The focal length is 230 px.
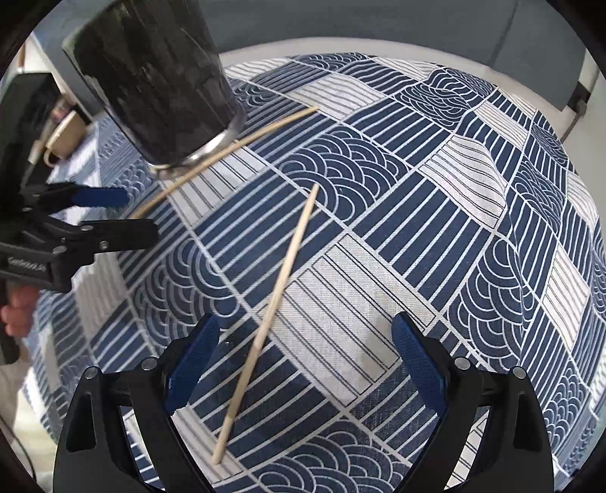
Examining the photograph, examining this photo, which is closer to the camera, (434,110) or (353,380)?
(353,380)

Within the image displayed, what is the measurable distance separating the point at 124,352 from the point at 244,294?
109 millimetres

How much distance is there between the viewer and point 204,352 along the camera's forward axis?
9.1cm

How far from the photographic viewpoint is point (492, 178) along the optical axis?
13.9 centimetres

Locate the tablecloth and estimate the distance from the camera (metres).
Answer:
[379, 235], 0.134 metres

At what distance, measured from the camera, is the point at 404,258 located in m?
0.13

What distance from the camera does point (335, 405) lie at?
0.10 meters

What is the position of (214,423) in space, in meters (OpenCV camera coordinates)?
(-0.052, 0.100, 0.103)

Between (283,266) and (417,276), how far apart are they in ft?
0.26

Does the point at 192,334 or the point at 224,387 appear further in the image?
the point at 224,387

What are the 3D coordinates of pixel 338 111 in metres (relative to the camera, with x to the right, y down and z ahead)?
(0.032, -0.126, 0.180)

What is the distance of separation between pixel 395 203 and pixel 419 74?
0.728 ft

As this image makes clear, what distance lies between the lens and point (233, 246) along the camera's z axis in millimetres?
142

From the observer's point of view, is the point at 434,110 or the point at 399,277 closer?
the point at 399,277

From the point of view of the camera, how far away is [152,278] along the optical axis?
0.14 meters

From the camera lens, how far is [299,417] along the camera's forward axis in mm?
102

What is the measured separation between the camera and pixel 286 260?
13.3cm

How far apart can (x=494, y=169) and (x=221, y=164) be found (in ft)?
0.77

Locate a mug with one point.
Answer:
(64, 131)
